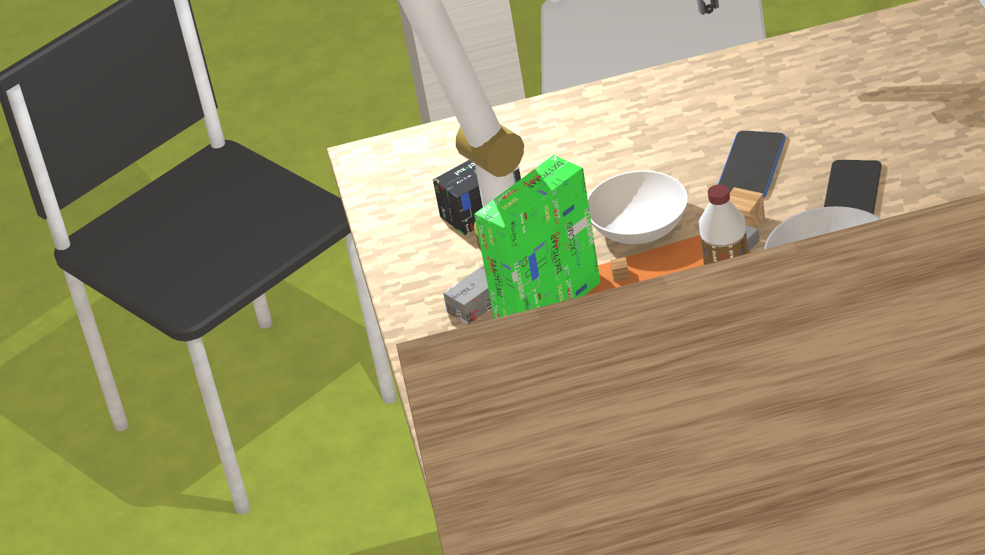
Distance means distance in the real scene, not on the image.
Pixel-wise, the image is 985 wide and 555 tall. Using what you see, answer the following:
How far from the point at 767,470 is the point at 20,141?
1874 mm

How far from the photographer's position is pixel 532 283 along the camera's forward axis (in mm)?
3534

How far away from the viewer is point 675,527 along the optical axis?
3.16 metres

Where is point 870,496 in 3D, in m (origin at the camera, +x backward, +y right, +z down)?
(-3.208, 0.483, 0.280)

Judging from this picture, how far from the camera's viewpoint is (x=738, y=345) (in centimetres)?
300.4

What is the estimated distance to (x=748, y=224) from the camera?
3670 millimetres

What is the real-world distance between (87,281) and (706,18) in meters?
1.32

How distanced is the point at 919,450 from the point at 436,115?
230.3cm

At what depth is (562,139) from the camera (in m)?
3.94

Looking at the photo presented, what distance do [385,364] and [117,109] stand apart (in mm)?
708

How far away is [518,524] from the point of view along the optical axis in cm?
310.2

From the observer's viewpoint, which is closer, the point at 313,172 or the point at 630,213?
the point at 630,213

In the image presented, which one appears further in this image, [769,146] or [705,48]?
[705,48]

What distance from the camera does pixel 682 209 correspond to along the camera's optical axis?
144.80 inches

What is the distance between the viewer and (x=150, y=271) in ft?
14.99

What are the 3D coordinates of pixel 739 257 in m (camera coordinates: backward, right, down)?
(-2.946, 0.290, -0.024)

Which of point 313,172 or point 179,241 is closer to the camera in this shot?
point 179,241
